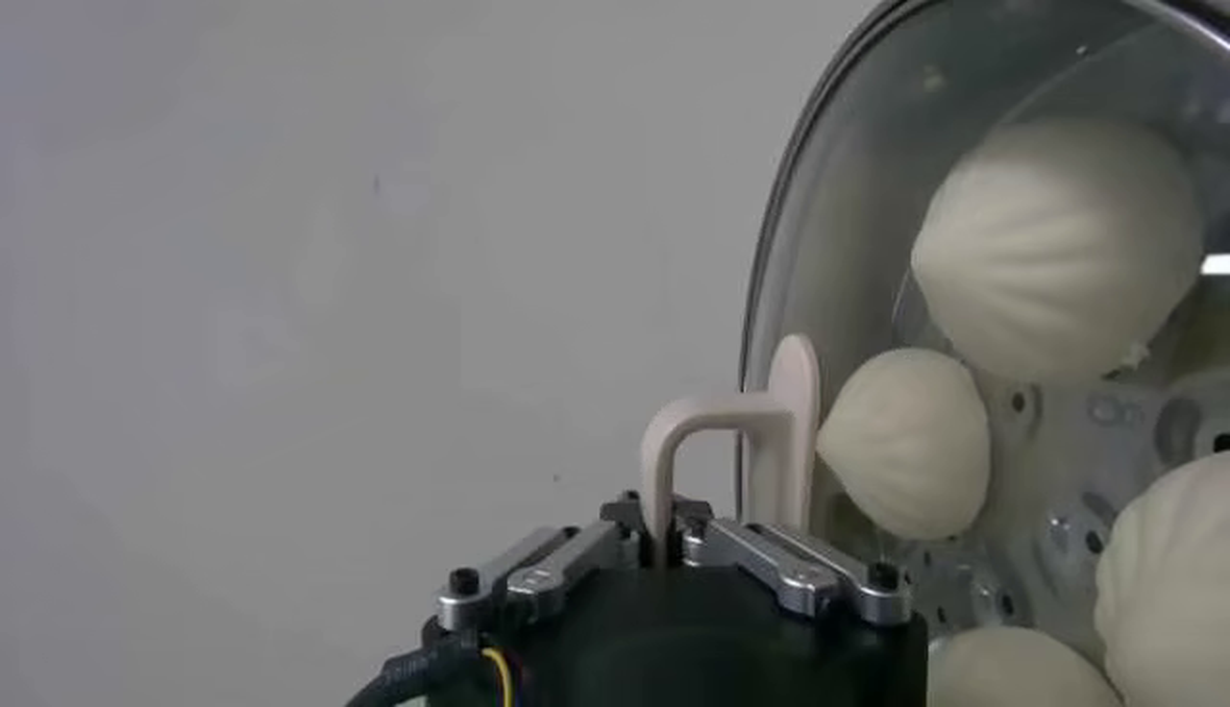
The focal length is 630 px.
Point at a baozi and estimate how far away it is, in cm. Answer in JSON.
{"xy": [1057, 246], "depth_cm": 15.9}
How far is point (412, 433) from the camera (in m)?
0.486
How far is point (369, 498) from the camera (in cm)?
48.8
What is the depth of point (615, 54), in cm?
46.7
